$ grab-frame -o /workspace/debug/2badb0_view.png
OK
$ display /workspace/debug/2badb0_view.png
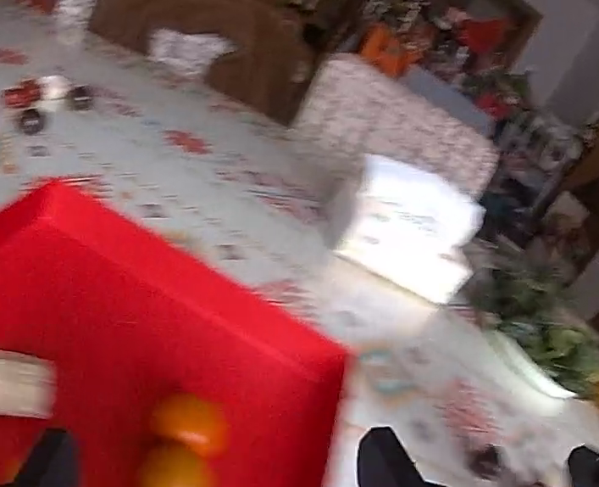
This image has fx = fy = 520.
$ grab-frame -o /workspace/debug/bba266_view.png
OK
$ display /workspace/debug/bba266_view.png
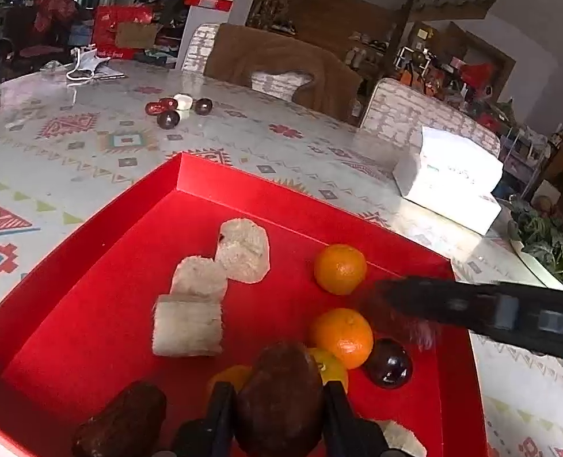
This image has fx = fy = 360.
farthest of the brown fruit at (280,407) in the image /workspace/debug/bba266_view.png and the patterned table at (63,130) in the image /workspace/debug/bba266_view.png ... The patterned table
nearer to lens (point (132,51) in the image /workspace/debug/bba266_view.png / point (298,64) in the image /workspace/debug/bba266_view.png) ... Point (298,64) in the image /workspace/debug/bba266_view.png
